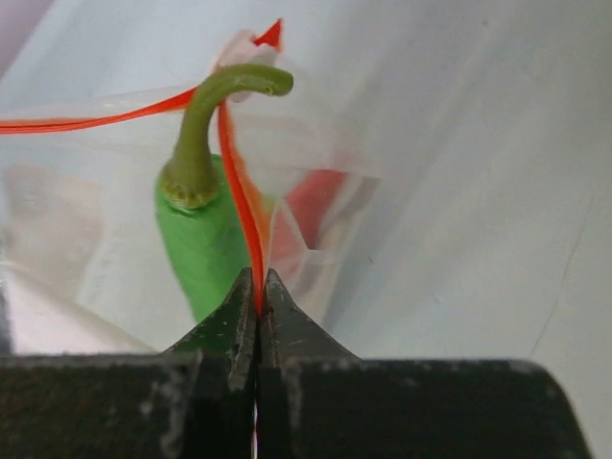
* **pixel (546, 404) distance from viewpoint (millimeters):** 35
* **distance camera to pixel (190, 29) (millimeters):** 470
* **farther from viewpoint pixel (572, 296) vs pixel (542, 4):** pixel (542, 4)
* **camera-to-pixel (566, 71) distance (millimeters):** 341
* **camera depth of pixel (549, 143) (millimeters):** 331
* **pixel (312, 270) distance from viewpoint (millimeters):** 356
* **pixel (190, 29) ↔ pixel (546, 404) distance (millimeters):** 512
* **pixel (572, 296) ↔ pixel (312, 270) distance (millimeters):** 173
